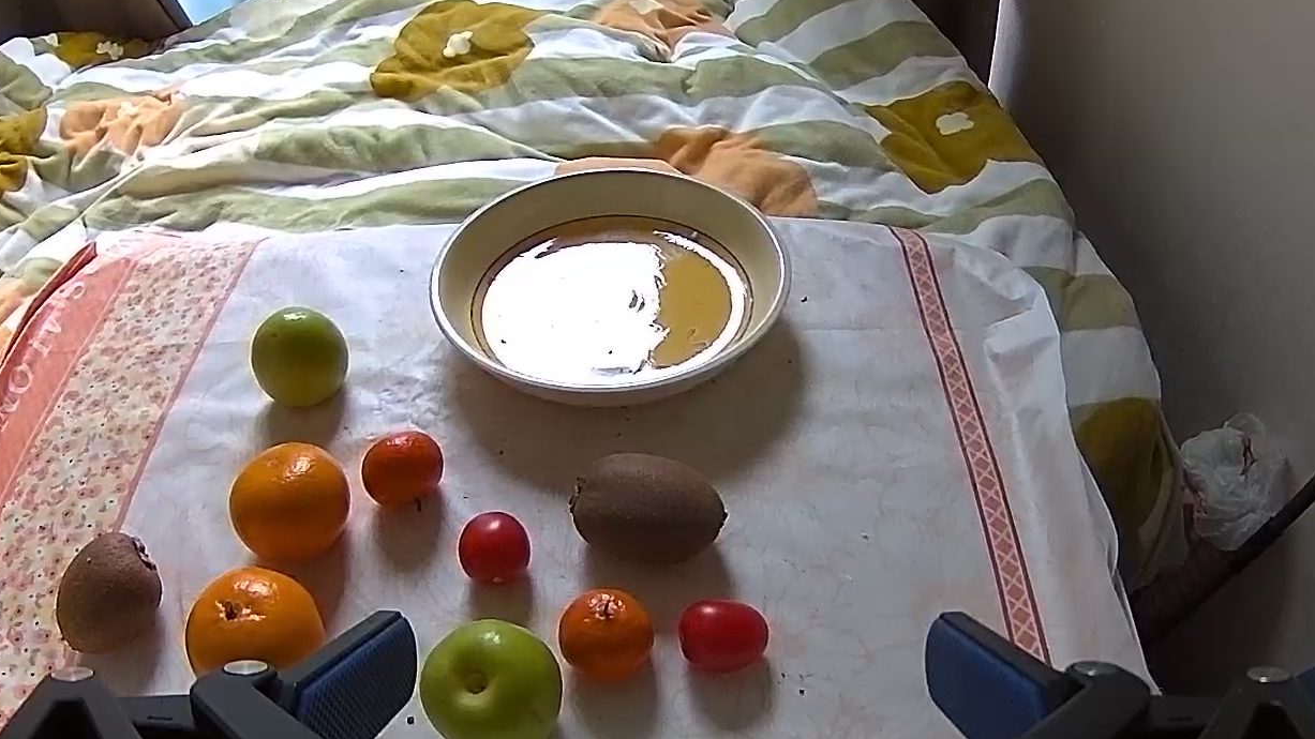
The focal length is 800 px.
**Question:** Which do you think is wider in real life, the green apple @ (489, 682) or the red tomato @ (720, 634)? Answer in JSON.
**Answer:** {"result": "green apple"}

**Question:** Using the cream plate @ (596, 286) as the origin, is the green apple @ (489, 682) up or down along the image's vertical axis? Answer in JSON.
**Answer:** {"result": "down"}

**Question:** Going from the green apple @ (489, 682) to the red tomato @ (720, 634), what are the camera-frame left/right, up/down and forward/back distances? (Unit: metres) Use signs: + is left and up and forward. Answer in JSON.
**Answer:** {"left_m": -0.085, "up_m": 0.009, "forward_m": 0.038}

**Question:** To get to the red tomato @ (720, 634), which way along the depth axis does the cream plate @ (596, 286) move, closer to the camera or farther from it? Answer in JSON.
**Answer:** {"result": "closer"}

